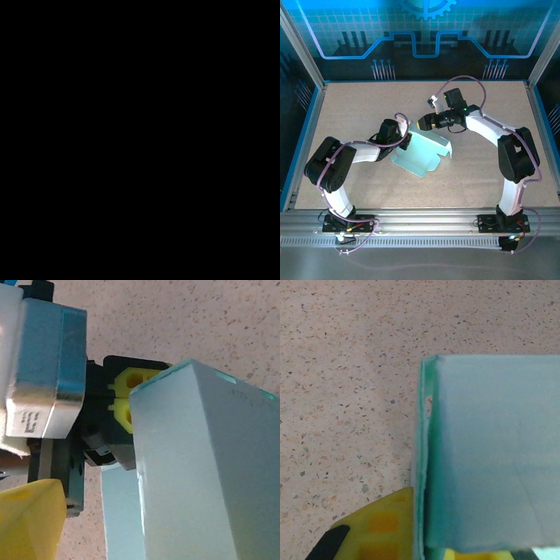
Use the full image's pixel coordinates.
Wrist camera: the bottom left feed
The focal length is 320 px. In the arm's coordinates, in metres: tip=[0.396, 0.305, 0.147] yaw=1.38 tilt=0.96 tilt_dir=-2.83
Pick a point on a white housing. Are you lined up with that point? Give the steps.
White housing: pixel (7, 314)
Spot straight below the gripper: (224, 493)
Offset right in the image: about -0.047 m
Offset up in the image: about 0.059 m
Image right, in the arm's axes = (cos(yaw), sin(yaw)) = (cos(1.38), sin(1.38)) = (0.190, 0.982)
Image up, in the arm's axes = (-sin(yaw), cos(yaw)) = (-0.982, 0.190)
Move = offset right * image right + offset up * image up = -0.047 * (0.190, 0.982) + 0.059 * (-0.982, 0.190) = (-0.067, -0.035) m
New position = tip + move = (0.396, 0.305) + (-0.067, -0.035) = (0.329, 0.270) m
Distance to move = sqrt((-0.067)^2 + (-0.035)^2) = 0.076 m
Lined up (within 0.02 m)? 0.076 >= 0.02, so no
